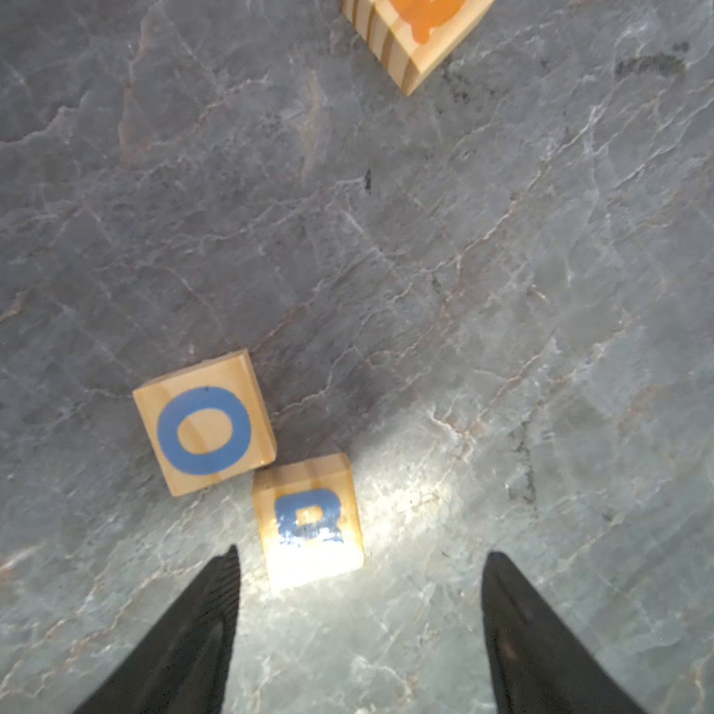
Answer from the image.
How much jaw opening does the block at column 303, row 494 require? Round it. I'd put it at 3 centimetres.
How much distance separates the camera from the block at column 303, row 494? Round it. I'd estimate 12 centimetres.
